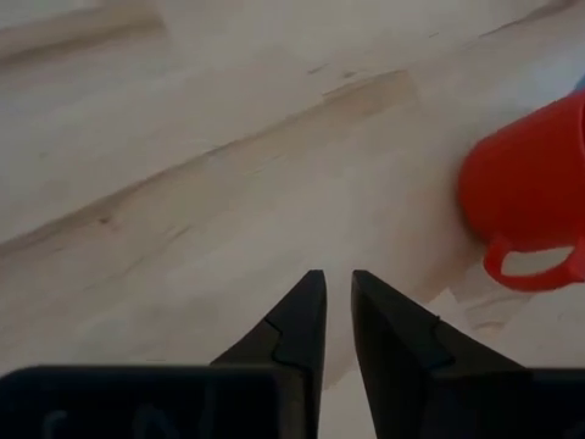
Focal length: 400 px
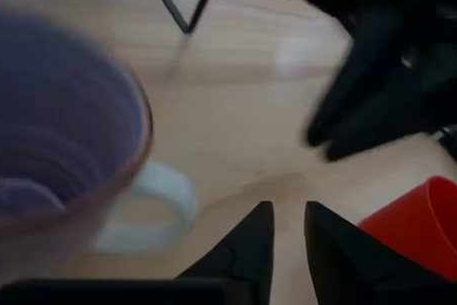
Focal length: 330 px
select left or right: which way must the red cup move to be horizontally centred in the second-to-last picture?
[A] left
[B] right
[A] left
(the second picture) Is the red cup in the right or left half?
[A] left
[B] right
[B] right
